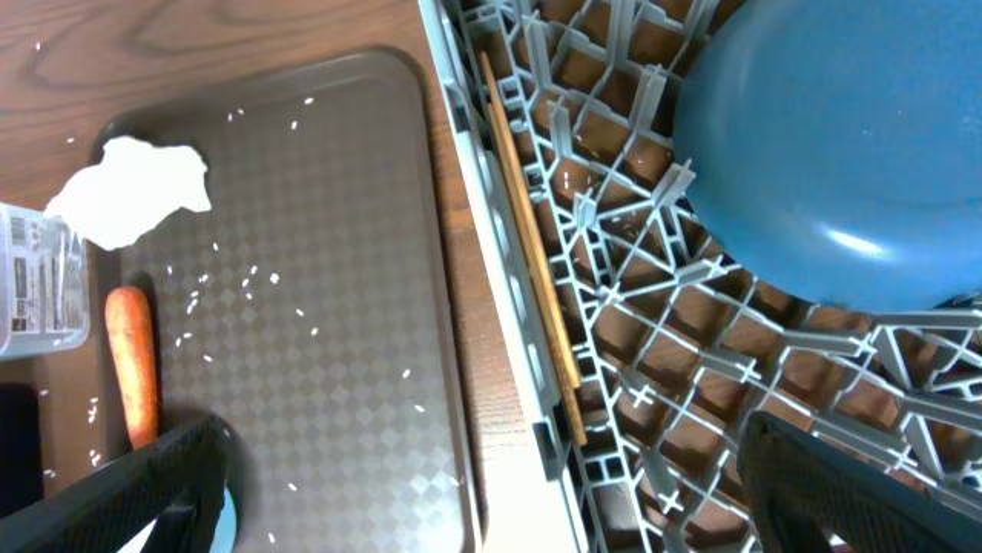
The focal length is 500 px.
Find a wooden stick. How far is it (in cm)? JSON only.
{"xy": [547, 300], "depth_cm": 32.8}
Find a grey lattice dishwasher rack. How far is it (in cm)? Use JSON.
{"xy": [625, 231], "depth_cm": 33.9}
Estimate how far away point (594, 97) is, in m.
0.336
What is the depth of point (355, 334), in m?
0.376
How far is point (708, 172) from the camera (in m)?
0.263
